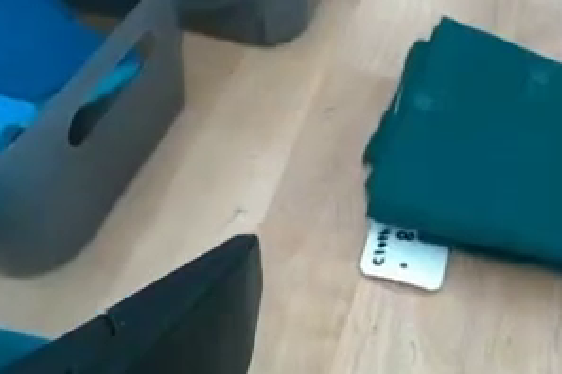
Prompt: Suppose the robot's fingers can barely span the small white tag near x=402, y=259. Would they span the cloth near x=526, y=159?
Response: No.

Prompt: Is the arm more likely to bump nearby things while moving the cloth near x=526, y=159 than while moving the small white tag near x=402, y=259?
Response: Yes.

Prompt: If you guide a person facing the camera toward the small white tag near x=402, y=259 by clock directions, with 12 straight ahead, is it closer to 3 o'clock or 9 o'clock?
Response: 9 o'clock.

